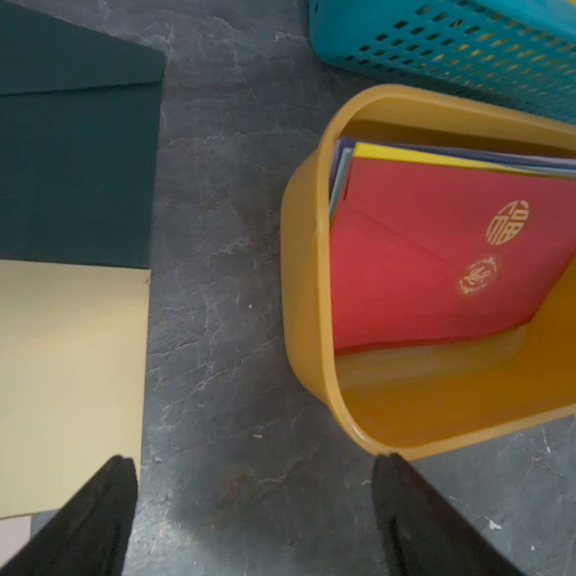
Input: If the image is cropped to the columns between its left edge and the dark green envelope near <24, 174>'s center, is the red envelope near <454, 245>'s center inside the crop?
Output: no
Input: Stitching this image onto the right end of a panorama, would the red envelope near <454, 245> sit nearer the stitch line than the far edge?
Output: no
Input: After the wrist spins the camera 360 degrees about its viewing axis, where does the dark green envelope near <24, 174> appear, left or right?
Output: left
